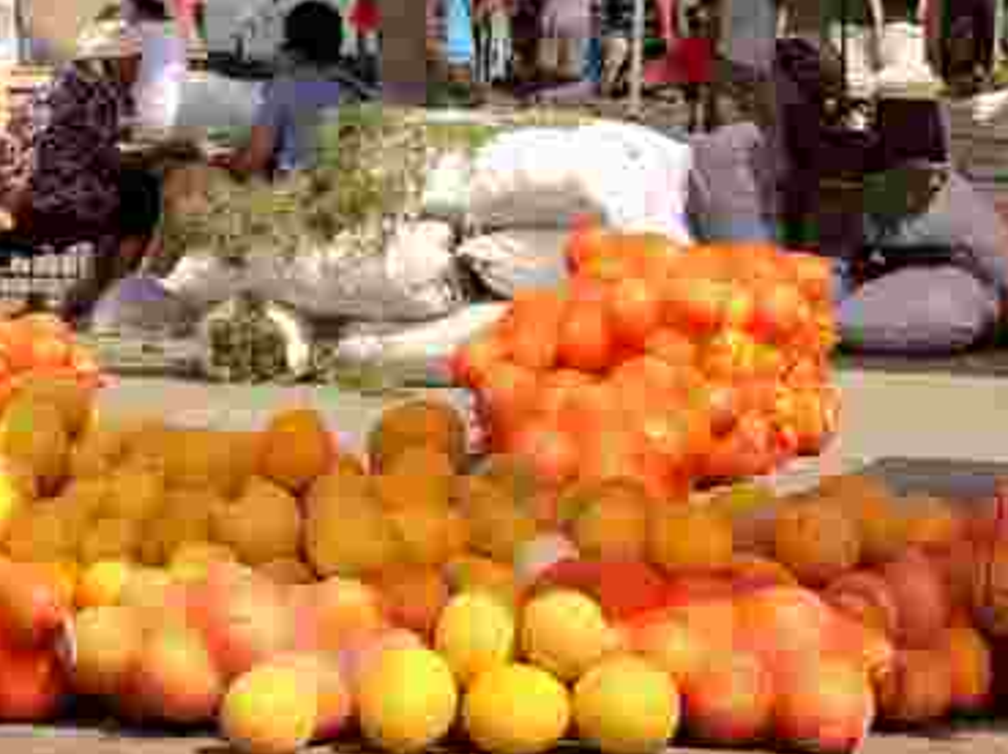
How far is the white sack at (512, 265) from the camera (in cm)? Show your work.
Edge pixels: (459, 263), (566, 263)
Actual size: about 36.7 cm
Apparent size = 566 - 459 = 107 px
Focal length: about 4050 px
Distance = focal length * actual size / apparent size = 4050 * 36.7 / 107 = 1389.1 cm
